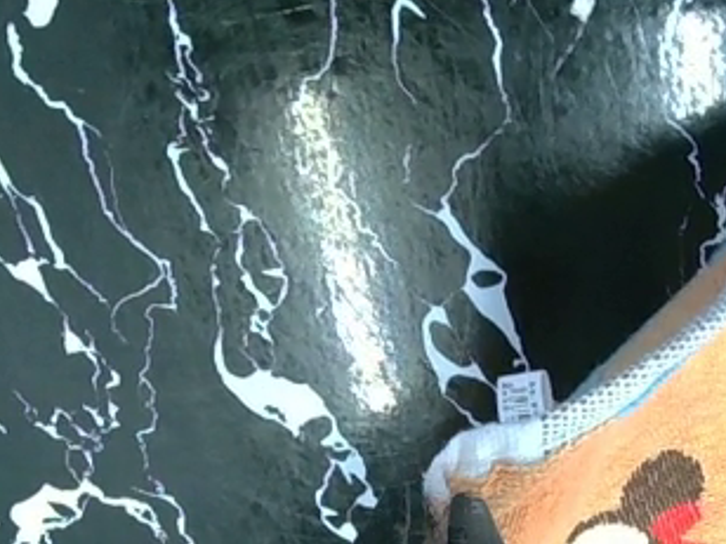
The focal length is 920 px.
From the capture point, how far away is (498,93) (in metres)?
0.213

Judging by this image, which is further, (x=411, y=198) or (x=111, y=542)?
(x=111, y=542)

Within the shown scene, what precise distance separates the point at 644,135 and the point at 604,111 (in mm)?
11

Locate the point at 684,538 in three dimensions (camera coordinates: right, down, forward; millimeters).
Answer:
(87, 72, 235)

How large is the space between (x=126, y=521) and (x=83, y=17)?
0.439 ft

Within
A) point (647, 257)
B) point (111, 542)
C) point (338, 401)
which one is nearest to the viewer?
point (647, 257)

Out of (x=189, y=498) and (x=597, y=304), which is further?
(x=189, y=498)

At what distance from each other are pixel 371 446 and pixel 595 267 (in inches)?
2.98

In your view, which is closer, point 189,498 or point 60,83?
point 60,83

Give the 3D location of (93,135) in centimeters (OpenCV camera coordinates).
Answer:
(-6.3, -3.2, 23.1)

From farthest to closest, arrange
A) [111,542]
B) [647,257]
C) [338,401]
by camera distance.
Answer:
[111,542] > [338,401] > [647,257]

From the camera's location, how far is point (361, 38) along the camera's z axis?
0.215 m

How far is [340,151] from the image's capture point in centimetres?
22.3

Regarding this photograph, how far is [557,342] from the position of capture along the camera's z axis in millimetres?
227

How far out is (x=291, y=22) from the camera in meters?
0.216

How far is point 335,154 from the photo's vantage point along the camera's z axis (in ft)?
0.731

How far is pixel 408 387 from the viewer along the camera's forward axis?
0.778 ft

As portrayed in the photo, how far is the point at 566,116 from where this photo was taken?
21.2cm

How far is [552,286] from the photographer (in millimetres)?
224

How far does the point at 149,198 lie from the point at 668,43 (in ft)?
0.415

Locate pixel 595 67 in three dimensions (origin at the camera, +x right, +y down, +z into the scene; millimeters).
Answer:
(52, -45, 208)

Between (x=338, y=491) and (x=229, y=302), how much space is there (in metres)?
0.059

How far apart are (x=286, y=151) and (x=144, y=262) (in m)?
0.047
